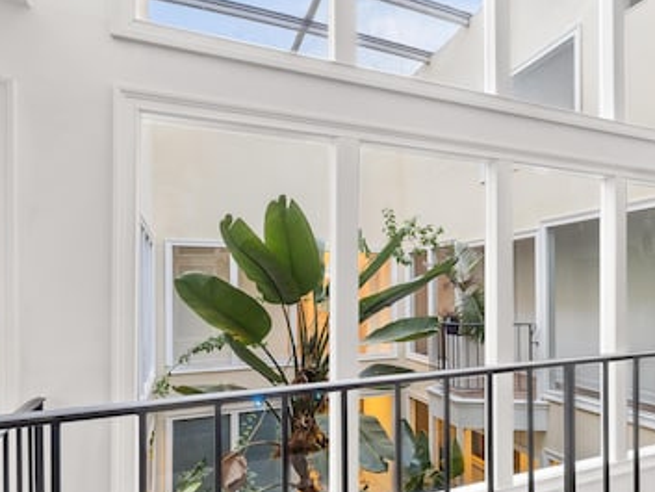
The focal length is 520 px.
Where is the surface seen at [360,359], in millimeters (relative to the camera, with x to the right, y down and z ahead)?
(178, 567, 2553)

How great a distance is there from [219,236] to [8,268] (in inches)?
29.9

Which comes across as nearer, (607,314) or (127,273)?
(127,273)

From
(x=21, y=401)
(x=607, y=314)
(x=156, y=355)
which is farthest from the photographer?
(x=607, y=314)

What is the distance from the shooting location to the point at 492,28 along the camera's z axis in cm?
285

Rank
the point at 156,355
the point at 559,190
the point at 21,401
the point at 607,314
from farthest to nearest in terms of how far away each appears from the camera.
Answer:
the point at 559,190 → the point at 607,314 → the point at 156,355 → the point at 21,401

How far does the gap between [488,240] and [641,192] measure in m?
1.61

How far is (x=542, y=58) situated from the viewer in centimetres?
340

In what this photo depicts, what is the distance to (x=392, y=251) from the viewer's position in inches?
100

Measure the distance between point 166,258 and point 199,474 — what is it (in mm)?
982

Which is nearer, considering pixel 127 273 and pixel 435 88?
pixel 127 273

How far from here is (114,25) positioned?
7.36ft

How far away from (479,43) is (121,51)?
1.82 meters

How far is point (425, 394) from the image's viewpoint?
3245 mm

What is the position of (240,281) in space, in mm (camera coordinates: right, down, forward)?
(-370, 169, 2451)

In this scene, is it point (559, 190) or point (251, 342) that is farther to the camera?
point (559, 190)

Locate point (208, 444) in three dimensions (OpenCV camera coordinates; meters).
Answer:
(-0.53, 0.93, 2.47)

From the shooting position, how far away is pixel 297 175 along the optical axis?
8.43ft

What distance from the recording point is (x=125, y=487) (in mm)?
2094

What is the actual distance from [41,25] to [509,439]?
275 centimetres

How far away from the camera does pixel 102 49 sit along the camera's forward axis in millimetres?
2230

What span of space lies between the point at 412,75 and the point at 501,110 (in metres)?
0.52

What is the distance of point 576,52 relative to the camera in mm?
3409
